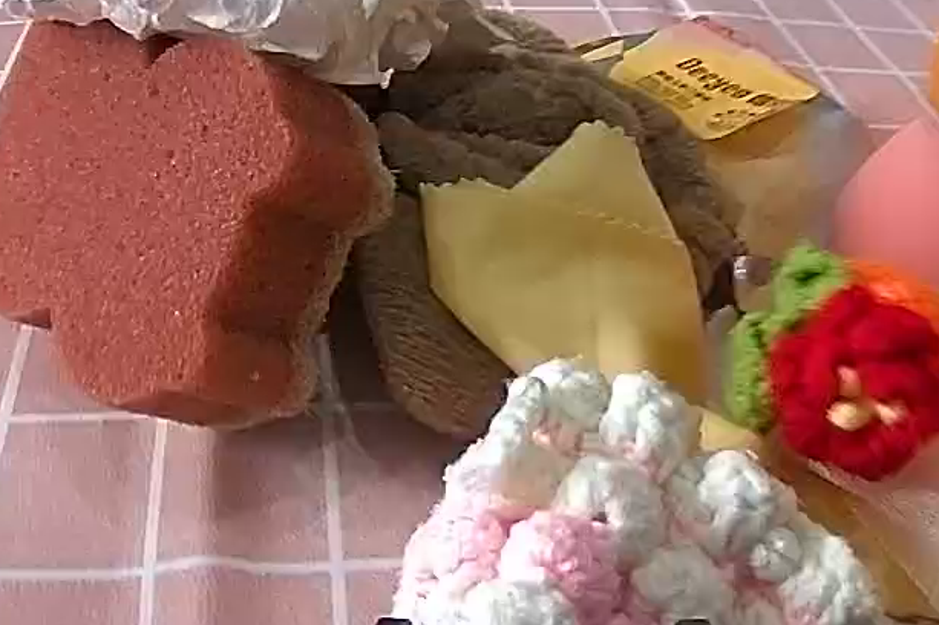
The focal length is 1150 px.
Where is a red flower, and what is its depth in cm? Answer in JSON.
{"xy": [860, 373], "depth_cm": 19.7}
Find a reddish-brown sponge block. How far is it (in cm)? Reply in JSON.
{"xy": [163, 207], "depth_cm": 20.6}
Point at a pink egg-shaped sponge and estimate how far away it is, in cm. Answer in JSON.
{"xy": [929, 207], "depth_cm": 25.4}
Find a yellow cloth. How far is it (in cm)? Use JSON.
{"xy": [570, 262], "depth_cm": 23.2}
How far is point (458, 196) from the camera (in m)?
0.23
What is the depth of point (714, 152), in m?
0.30
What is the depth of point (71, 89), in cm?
23.3
